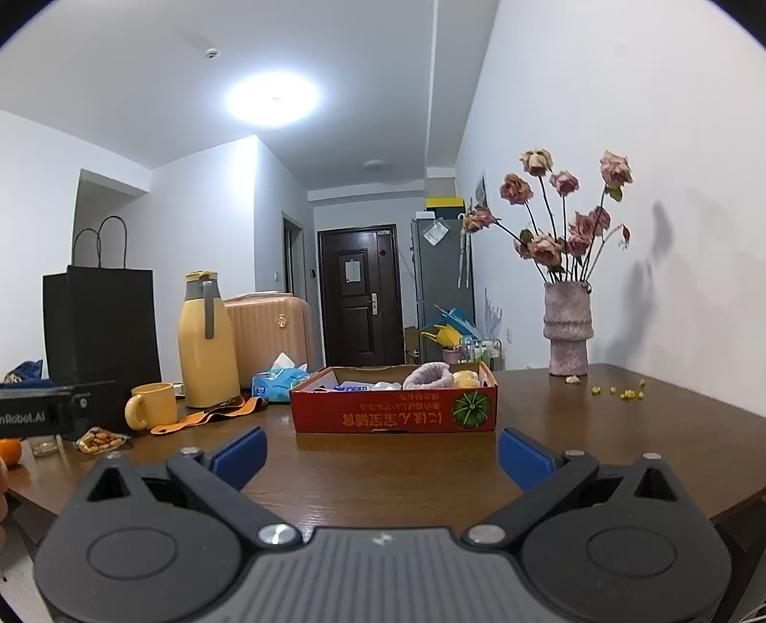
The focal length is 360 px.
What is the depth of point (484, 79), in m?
1.849
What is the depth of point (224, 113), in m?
2.385
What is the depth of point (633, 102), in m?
0.576
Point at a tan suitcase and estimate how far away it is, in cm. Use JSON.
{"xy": [272, 323], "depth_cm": 87.5}
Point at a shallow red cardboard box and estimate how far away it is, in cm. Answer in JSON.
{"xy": [419, 409], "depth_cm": 53.5}
